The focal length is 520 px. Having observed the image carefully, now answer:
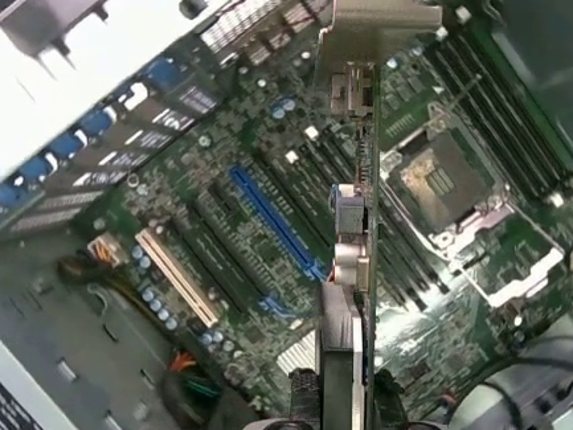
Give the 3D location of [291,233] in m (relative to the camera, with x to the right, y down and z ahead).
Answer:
(0.005, 0.014, 0.389)

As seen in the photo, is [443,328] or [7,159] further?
[443,328]

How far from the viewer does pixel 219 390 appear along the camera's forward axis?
1.236 ft

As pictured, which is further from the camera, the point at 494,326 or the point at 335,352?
the point at 494,326

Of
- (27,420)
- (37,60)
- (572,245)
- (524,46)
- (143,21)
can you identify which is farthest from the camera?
(37,60)

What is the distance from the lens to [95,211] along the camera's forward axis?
39.5 cm

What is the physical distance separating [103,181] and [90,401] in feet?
0.48

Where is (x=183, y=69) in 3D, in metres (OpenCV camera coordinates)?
(-0.053, -0.075, 0.276)

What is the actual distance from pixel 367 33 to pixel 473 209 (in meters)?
0.29

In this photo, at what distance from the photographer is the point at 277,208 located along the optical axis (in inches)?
15.31

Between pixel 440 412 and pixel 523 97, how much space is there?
0.816 ft

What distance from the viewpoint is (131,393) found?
319 mm

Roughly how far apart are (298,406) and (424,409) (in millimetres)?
307

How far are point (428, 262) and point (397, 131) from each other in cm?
10.0

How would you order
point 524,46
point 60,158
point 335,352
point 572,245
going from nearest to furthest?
point 335,352
point 60,158
point 524,46
point 572,245

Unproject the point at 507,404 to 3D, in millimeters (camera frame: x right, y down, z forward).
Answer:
(180, 154, 407)

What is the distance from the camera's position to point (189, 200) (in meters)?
0.39

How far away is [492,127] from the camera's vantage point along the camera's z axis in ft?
1.24

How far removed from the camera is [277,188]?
0.38m

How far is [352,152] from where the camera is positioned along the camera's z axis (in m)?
0.38

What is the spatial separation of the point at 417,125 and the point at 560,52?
10.6 cm

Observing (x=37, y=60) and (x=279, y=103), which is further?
(x=37, y=60)

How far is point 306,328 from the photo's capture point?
0.39 m
